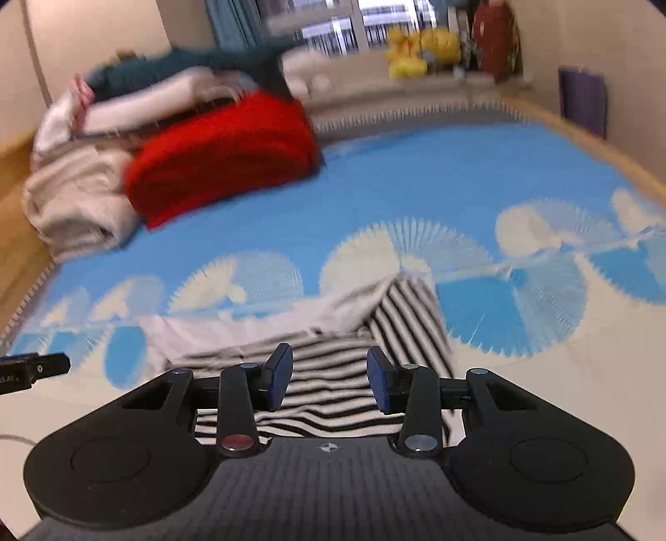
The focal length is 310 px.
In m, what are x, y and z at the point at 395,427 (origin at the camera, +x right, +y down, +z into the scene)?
(0.062, 0.141, 0.268)

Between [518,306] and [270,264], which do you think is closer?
[518,306]

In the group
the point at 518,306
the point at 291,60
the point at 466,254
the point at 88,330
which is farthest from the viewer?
the point at 291,60

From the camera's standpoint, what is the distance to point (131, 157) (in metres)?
0.817

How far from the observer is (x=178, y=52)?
2.467 feet

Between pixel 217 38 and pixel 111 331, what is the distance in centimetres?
169.3

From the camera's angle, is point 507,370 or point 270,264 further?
point 270,264

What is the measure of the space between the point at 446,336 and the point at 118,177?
1.017 metres

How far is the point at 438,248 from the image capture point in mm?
493

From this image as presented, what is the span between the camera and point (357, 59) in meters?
1.249

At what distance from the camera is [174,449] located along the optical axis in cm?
5.0

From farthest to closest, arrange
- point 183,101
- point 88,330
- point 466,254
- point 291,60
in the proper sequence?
1. point 291,60
2. point 183,101
3. point 88,330
4. point 466,254

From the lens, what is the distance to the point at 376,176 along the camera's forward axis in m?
0.743

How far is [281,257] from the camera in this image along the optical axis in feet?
1.934

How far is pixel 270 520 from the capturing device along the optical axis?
0.037 meters

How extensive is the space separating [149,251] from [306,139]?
1.771ft

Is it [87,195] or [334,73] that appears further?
[334,73]

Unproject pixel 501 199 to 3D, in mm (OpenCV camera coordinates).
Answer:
(348, -160, 550)

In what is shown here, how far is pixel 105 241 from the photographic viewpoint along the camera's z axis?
0.853 meters

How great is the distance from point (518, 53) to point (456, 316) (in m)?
1.260

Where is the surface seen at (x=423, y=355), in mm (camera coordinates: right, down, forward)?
(105, 87, 334)

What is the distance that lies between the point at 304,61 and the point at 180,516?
139.5 centimetres

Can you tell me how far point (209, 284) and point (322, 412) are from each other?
0.388 m
